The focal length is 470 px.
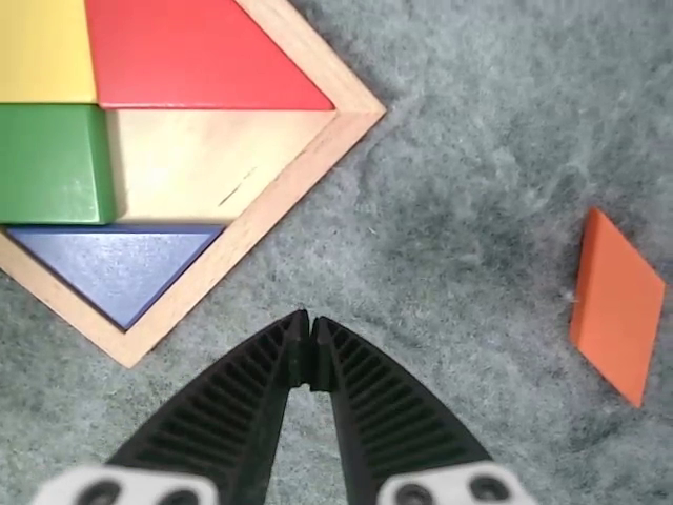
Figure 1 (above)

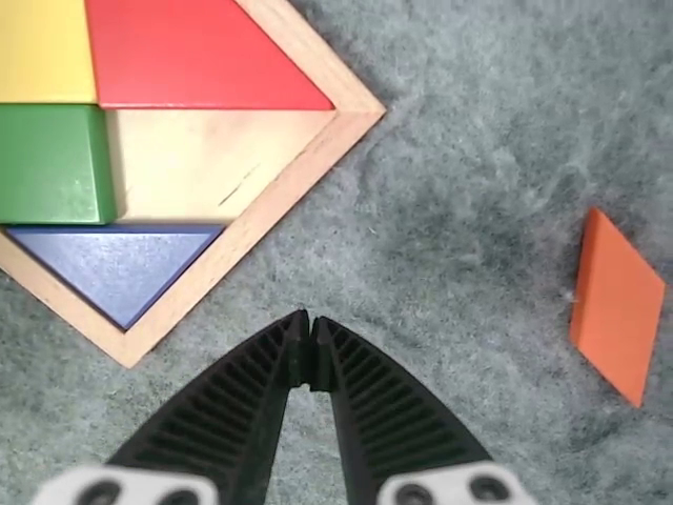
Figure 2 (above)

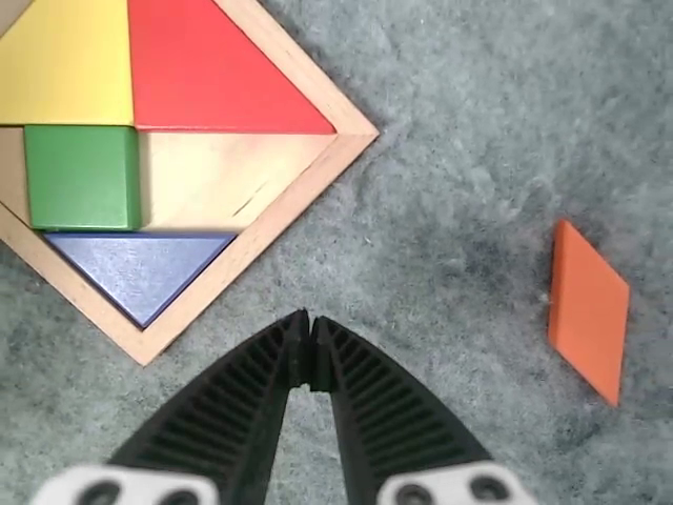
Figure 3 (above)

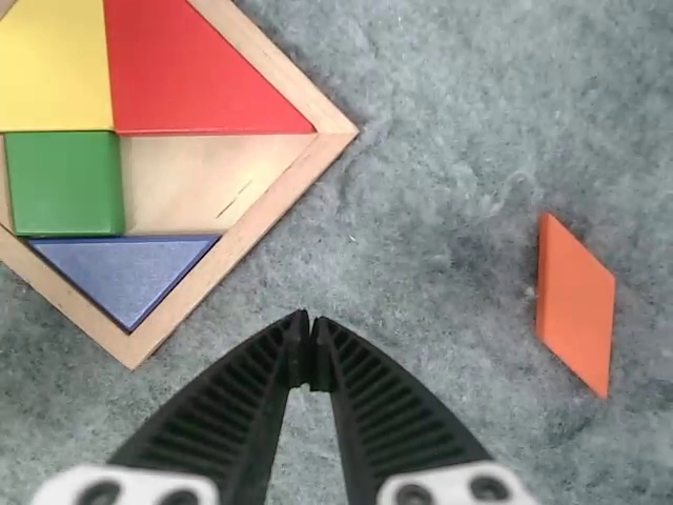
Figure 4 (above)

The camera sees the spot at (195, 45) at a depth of 15.9 centimeters.
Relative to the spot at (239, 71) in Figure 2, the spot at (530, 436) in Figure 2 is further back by 4.4 centimeters.
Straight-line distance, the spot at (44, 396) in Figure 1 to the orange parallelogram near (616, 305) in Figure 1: 20.4 centimeters.
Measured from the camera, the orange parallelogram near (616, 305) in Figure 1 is 15.7 centimeters away.
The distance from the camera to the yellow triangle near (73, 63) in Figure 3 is 15.9 centimeters.
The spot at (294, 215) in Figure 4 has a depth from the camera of 17.6 centimeters.
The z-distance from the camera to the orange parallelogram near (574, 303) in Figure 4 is 17.4 centimeters.
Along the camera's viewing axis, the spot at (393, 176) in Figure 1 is 15.2 centimeters out.
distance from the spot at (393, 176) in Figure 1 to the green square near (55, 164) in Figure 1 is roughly 10.2 centimeters
